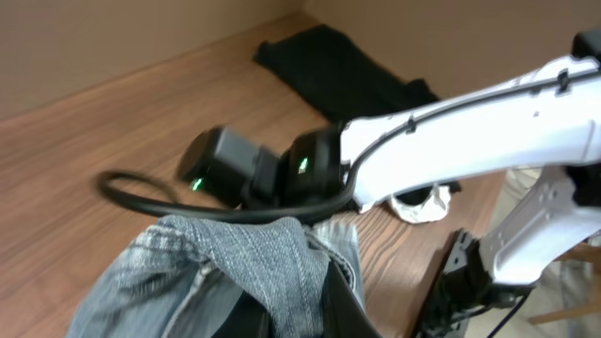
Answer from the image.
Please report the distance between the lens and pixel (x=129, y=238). Close to 45.2 centimeters.
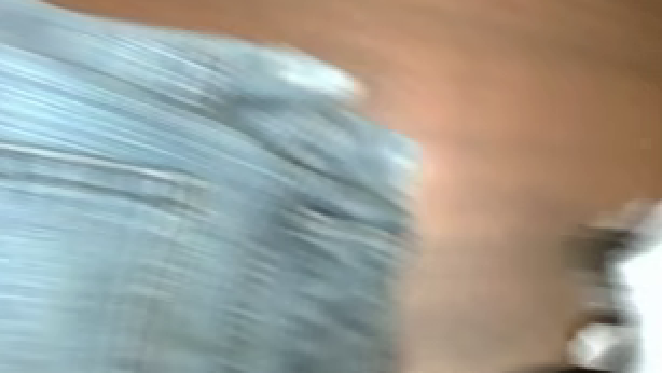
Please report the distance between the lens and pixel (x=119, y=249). Close to 27.0 centimeters.
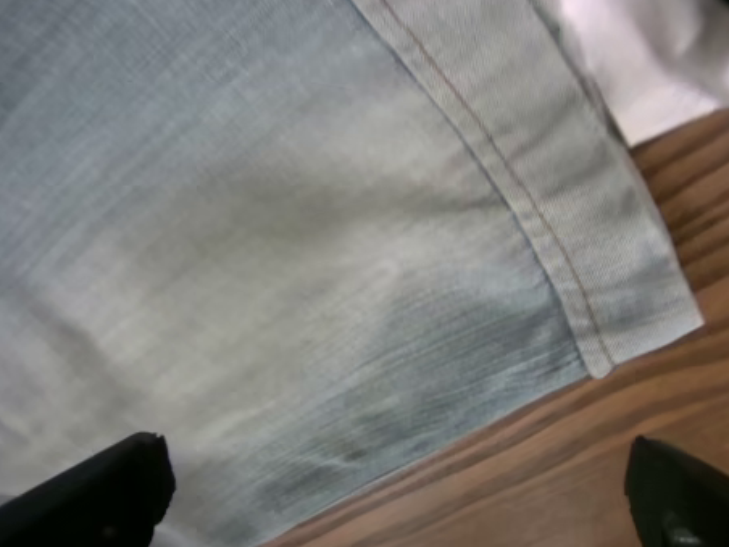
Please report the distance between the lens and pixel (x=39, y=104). Close to 17.2 centimeters.
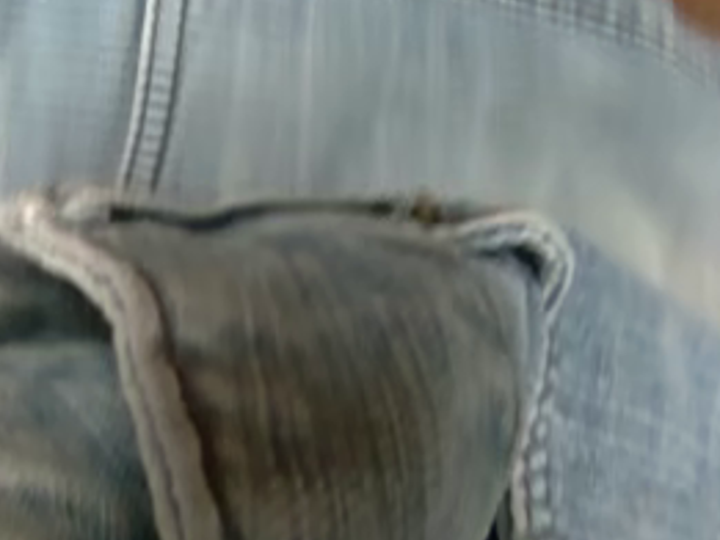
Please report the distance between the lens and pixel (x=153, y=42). Close to 23.1 centimeters.
